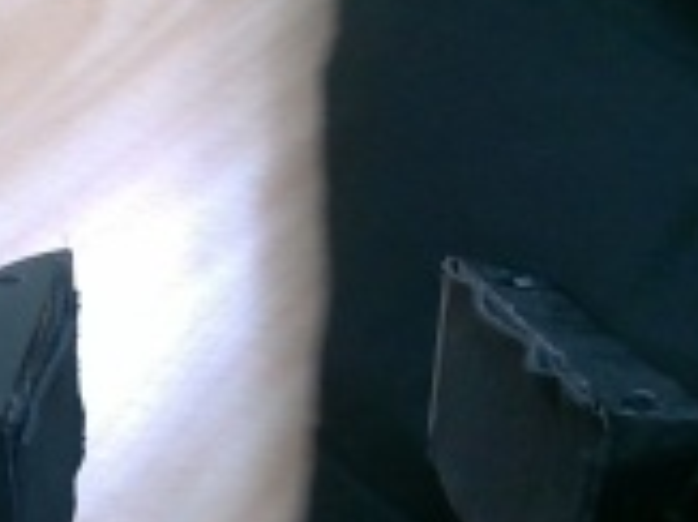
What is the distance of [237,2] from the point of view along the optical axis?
220 mm

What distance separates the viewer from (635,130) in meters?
0.198

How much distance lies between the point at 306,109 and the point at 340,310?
0.052 meters

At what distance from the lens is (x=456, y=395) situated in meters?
0.104

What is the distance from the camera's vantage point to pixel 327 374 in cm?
17.4

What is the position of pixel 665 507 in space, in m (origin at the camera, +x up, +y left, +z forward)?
(-0.020, -0.025, 0.080)

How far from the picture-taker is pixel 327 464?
6.46 inches

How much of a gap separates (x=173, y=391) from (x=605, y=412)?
0.324 ft

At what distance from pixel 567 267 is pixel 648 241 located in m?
0.016

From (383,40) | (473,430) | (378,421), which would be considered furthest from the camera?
(383,40)

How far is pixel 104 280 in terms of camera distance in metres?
0.168

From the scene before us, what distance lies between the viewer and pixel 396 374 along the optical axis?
0.171 meters

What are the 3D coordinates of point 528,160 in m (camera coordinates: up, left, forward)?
(0.019, -0.034, 0.193)

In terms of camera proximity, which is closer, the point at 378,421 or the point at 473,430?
the point at 473,430

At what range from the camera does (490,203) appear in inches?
7.43

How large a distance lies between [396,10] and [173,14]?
0.161 ft

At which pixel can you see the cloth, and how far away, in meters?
(588,79), 0.203 meters

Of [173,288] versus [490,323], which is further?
[173,288]
